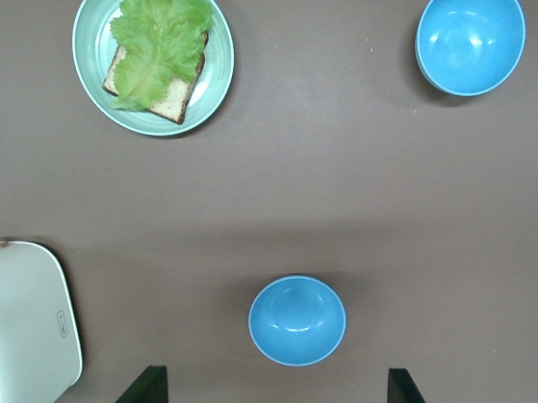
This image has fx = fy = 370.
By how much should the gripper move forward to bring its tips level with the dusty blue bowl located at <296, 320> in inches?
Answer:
15.3in
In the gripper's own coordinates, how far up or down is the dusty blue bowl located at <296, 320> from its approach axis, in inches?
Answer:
down: 4.0in
